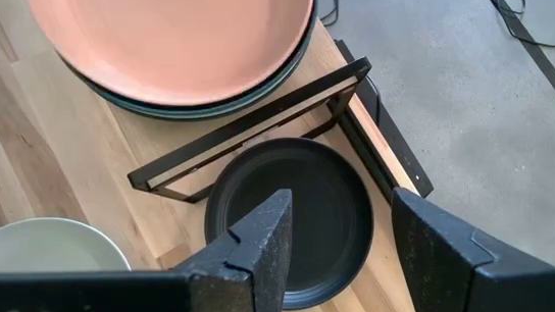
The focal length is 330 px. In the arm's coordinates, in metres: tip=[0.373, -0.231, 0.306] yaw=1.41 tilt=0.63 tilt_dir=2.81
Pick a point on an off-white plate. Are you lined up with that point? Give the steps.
Off-white plate: at (47, 244)
Where the gripper would land if lowered vertically: (291, 227)
Gap right in the picture ≈ -0.270 m
Gap up in the picture ≈ -0.022 m
Picture right, in the arm's axes = (cos(yaw), sin(yaw)) = (cos(1.41), sin(1.41)) = (0.160, 0.987)
Picture up, in the arm's axes = (-sin(yaw), cos(yaw)) = (-0.987, 0.160)
Move = gap right * picture right + gap up * picture up = -0.270 * (0.160, 0.987) + (-0.022) * (-0.987, 0.160) = (-0.021, -0.270) m
Target = tip + move = (0.373, -0.231) + (-0.021, -0.270) = (0.352, -0.501) m
Length of the move = sqrt((-0.021)^2 + (-0.270)^2) = 0.271 m
Lined up (within 0.02 m)? 0.271 >= 0.02, so no
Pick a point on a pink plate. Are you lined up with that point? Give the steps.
Pink plate: at (179, 32)
Where the gripper would land if lowered vertically: (291, 227)
Gap right in the picture ≈ -0.106 m
Gap up in the picture ≈ 0.152 m
Picture right, in the arm's axes = (cos(yaw), sin(yaw)) = (cos(1.41), sin(1.41)) = (0.160, 0.987)
Picture up, in the arm's axes = (-sin(yaw), cos(yaw)) = (-0.987, 0.160)
Move = gap right * picture right + gap up * picture up = -0.106 * (0.160, 0.987) + 0.152 * (-0.987, 0.160) = (-0.167, -0.080) m
Target = tip + move = (0.373, -0.231) + (-0.167, -0.080) = (0.206, -0.311) m
Length of the move = sqrt((-0.167)^2 + (-0.080)^2) = 0.185 m
Lined up (within 0.02 m)? 0.185 >= 0.02, so no
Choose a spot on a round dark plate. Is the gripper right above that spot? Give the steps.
Round dark plate: at (294, 164)
Where the gripper would land if lowered vertically: (291, 227)
Gap right in the picture ≈ 0.002 m
Gap up in the picture ≈ 0.075 m
Picture right, in the arm's axes = (cos(yaw), sin(yaw)) = (cos(1.41), sin(1.41)) = (0.160, 0.987)
Picture up, in the arm's axes = (-sin(yaw), cos(yaw)) = (-0.987, 0.160)
Move = gap right * picture right + gap up * picture up = 0.002 * (0.160, 0.987) + 0.075 * (-0.987, 0.160) = (-0.074, 0.014) m
Target = tip + move = (0.373, -0.231) + (-0.074, 0.014) = (0.299, -0.217) m
Length of the move = sqrt((-0.074)^2 + 0.014^2) = 0.075 m
Lined up (within 0.02 m)? 0.075 >= 0.02, so no
